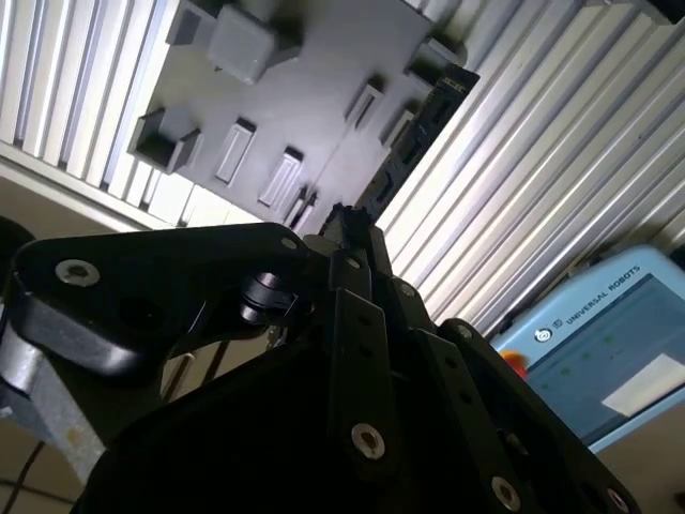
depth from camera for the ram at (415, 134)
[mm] approx. 150 millimeters
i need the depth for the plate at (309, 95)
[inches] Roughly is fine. approx. 14 inches
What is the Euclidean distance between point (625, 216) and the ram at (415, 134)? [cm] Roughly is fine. approx. 34 centimeters
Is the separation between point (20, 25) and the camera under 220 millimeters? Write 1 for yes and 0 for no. 0
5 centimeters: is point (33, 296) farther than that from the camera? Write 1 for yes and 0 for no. 1
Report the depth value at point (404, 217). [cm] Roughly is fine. approx. 41 centimeters
